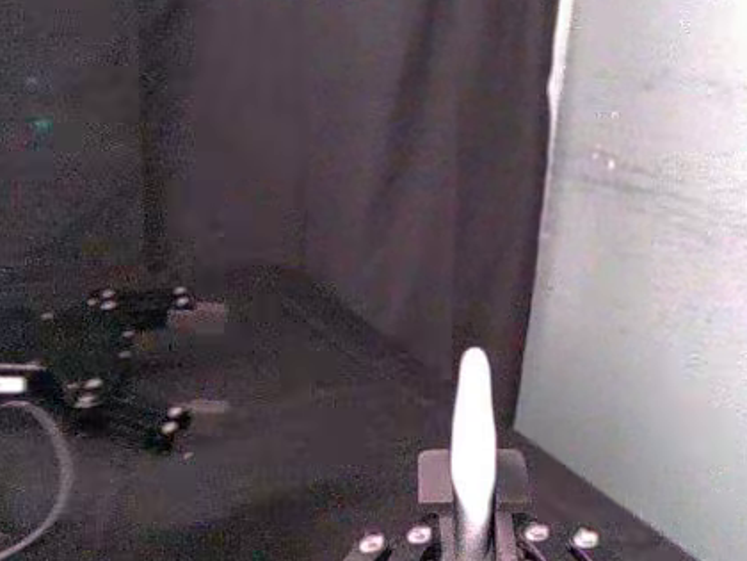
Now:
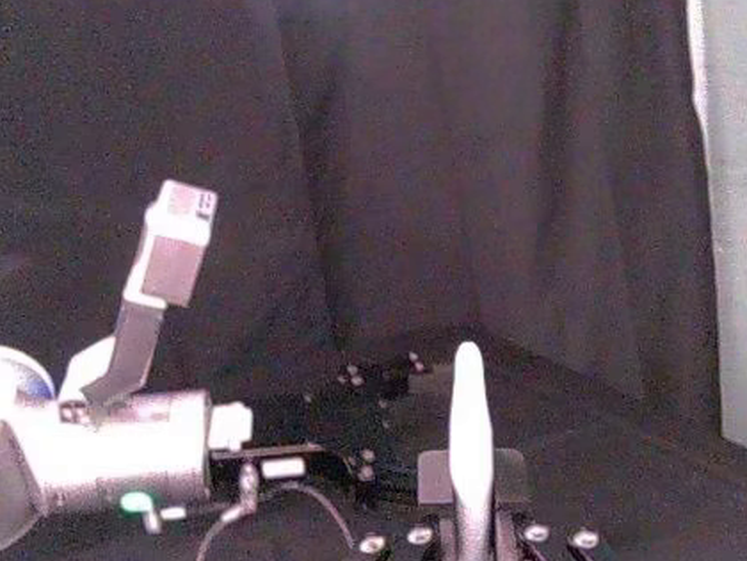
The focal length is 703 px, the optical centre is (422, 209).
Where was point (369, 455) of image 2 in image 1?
[94, 383]
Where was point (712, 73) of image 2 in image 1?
[569, 66]
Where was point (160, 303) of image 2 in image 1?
out of view
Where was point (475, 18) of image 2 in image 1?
out of view
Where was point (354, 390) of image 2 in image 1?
[101, 315]
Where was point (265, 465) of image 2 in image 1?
out of view
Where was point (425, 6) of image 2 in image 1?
out of view
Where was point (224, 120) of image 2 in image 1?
[56, 9]
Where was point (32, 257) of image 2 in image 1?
out of view
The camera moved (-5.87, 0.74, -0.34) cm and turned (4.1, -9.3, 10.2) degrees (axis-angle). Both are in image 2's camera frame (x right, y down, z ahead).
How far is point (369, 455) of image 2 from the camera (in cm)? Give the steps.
Match in image 1: (94, 383)
Lens distortion: small
With the camera's turn undone = (94, 383) rotated by (-4.1, 9.3, -10.2) degrees = (256, 470)
Shift in x = 256 - 369 = -113 px
Pixels from centre = 256 - 422 = -166 px
Depth = (focal length * move right - pixels from centre * move ahead) / shift = (703 * (-5.87) - (-166) * (-0.34)) / (-113) = (-4126.61 - 56.44) / (-113) = -4183.05 / (-113) = 37.0 cm
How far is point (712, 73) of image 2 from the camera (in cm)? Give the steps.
Match in image 1: (569, 66)
Lens distortion: small
With the camera's turn undone = (569, 66) rotated by (-4.1, 9.3, -10.2) degrees = (665, 78)
Shift in x = 665 - 712 = -47 px
Pixels from centre = 665 - 422 = 243 px
Depth = (focal length * move right - pixels from centre * move ahead) / shift = (703 * (-5.87) - 243 * (-0.34)) / (-47) = (-4126.61 - (-82.62)) / (-47) = -4043.99 / (-47) = 86.0 cm
